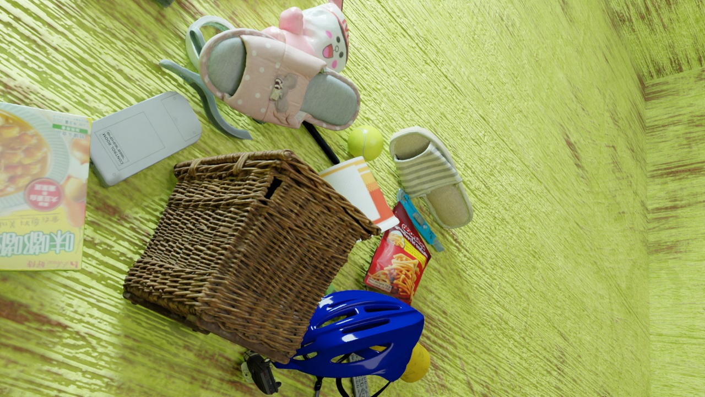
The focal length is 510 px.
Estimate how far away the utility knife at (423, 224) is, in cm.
103.9
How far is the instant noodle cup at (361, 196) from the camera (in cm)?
81.9
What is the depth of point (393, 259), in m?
0.919
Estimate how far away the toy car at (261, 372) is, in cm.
66.0
